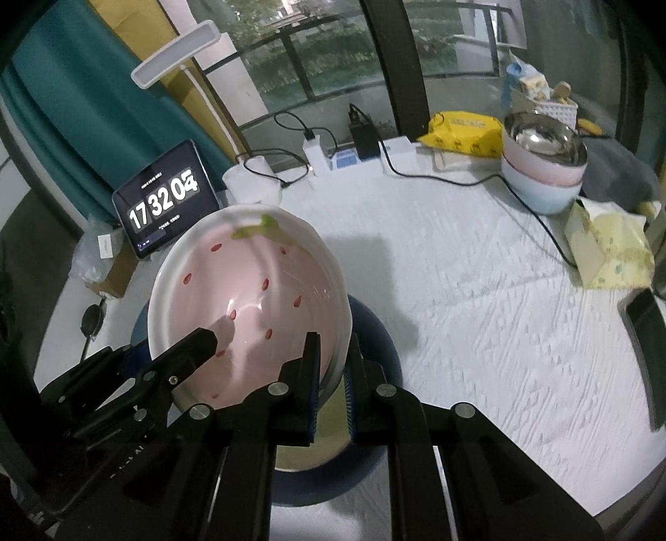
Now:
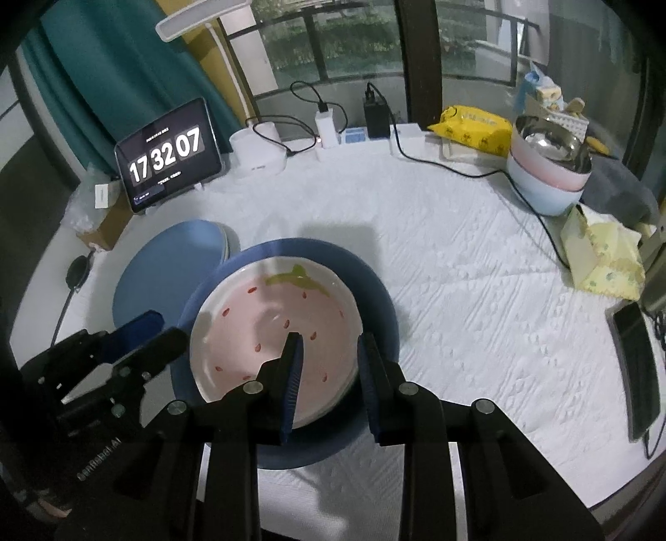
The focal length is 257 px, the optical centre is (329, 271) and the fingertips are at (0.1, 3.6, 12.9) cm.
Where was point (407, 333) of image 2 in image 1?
[416, 363]
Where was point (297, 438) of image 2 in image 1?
[322, 473]
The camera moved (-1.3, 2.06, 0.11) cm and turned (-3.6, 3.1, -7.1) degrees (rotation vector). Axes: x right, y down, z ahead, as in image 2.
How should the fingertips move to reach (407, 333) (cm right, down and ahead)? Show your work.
Same point in image 1: (416, 363)
Lens distortion: too large to triangulate
Depth ≈ 22.0 cm
Right of the camera ≈ 7.0 cm
Down from the camera ≈ 5.6 cm
From the fingertips = (right, down, depth) − fingertips = (7.0, 5.6, 22.0) − (0.1, 3.6, 12.9) = (6.9, 2.0, 9.1) cm
Would closing now pinch that exact spot? no
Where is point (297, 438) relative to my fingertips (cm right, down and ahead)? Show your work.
Same point in image 1: (322, 473)
Lens distortion: too large to triangulate
Depth ≈ 12.1 cm
Right of the camera ≈ -1.8 cm
Down from the camera ≈ 9.3 cm
From the fingertips = (right, down, depth) − fingertips = (-1.8, 9.3, 12.1) − (0.1, 3.6, 12.9) = (-1.9, 5.7, -0.8) cm
Would closing now pinch that exact spot? no
